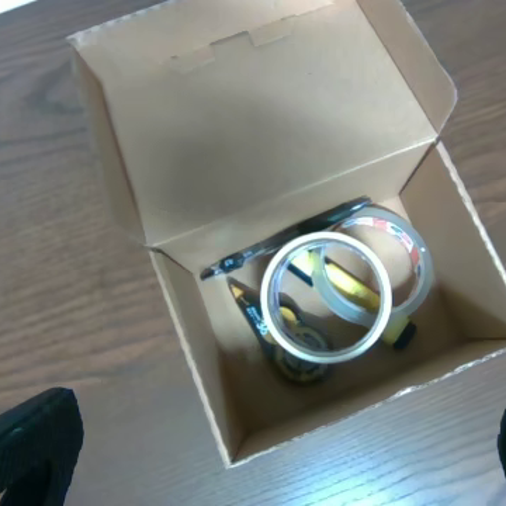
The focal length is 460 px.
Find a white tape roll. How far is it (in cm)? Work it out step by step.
Location: (318, 239)
Edge pixels: (260, 297), (391, 297)
Span in pixels = 391 - 260 = 131 px
Actual span ≈ 8.9 cm
Depth = focal length · actual span / span in pixels = 460 · 8.9 / 131 = 31.3 cm
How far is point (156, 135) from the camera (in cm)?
29.6
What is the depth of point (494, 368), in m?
0.353
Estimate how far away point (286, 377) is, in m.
0.350
